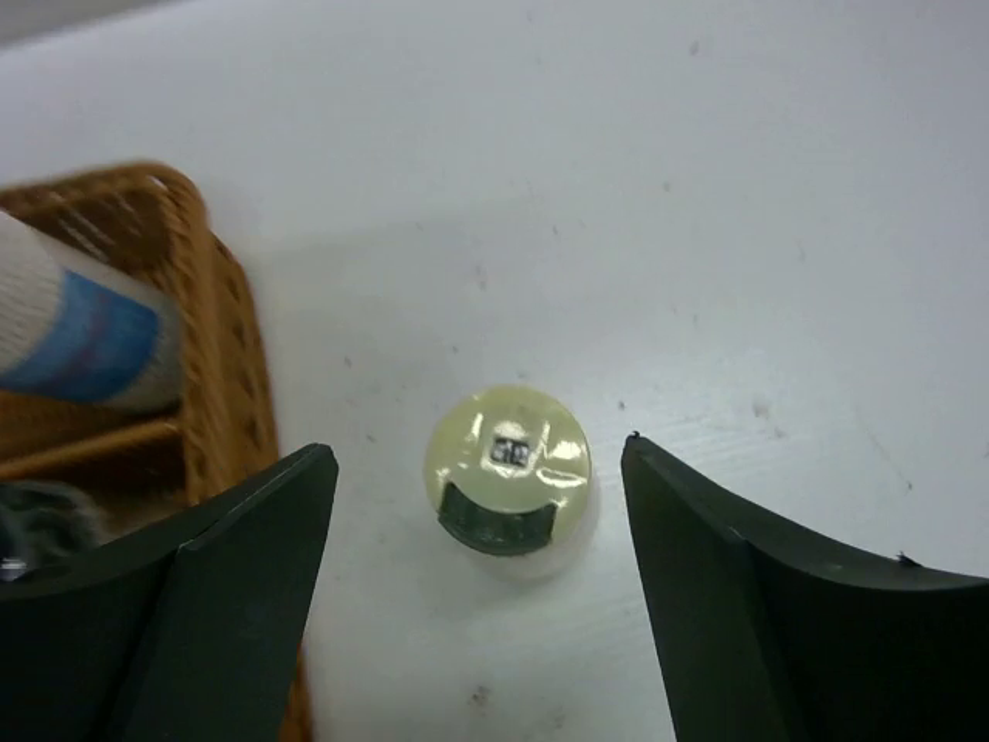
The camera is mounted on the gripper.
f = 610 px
Prompt: Is the breadth of the pale green-capped shaker near x=509, y=472 smaller than 20 millimeters? Reply YES or NO.
Response: NO

Prompt: Estimate how far from the lens the pale green-capped shaker near x=509, y=472 is.
Response: about 169 millimeters

